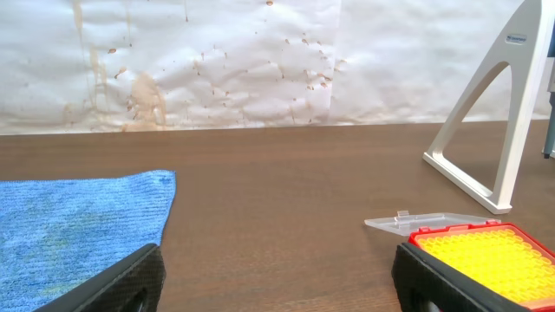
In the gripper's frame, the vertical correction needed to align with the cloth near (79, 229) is 15.1 cm down.
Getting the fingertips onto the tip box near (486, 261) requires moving 18.6 cm right, 12.2 cm down and 12.4 cm forward.
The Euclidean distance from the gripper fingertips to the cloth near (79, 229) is 33.1 cm.
